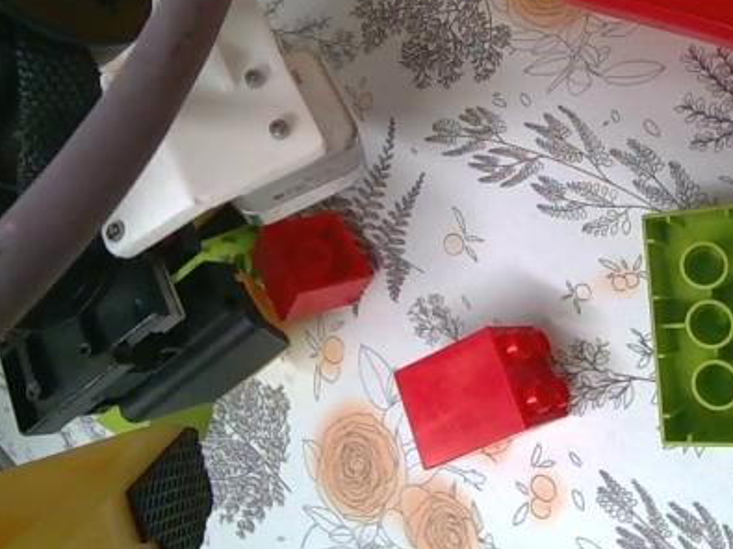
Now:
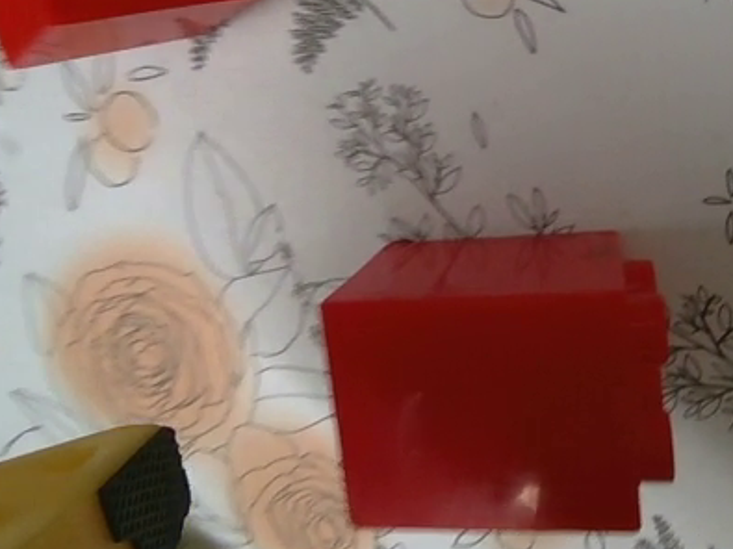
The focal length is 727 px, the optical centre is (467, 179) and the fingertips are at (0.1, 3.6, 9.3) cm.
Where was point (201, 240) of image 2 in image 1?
[370, 395]
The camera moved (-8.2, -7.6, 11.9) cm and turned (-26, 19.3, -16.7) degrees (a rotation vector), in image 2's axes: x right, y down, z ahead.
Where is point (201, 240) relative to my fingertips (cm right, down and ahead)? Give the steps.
Same point in image 1: (370, 395)
Lens distortion: small
With the camera's turn undone = (370, 395) rotated by (26, -19.3, 16.7) degrees = (87, -15)
Shift in y = -15 - 240 = -255 px
Pixels from centre = -15 - 179 = -194 px
Depth = (focal length * move down - pixels from centre * move ahead) / shift = (727 * (-7.6) - (-194) * 11.9) / (-255) = (-5525.2 - (-2308.6)) / (-255) = -3216.6 / (-255) = 12.6 cm
Right of the camera = (x - centre x) * depth / focal length = (201 - 467) * 12.6 / 727 = -4.6 cm
Down from the camera = (y - centre y) * depth / focal length = (240 - 179) * 12.6 / 727 = 1.1 cm
Offset = (right, down, depth) - fingertips = (-4.6, 1.1, 12.6) - (0.1, 3.6, 9.3) = (-4.7, -2.5, 3.3) cm
Between the fingers? no
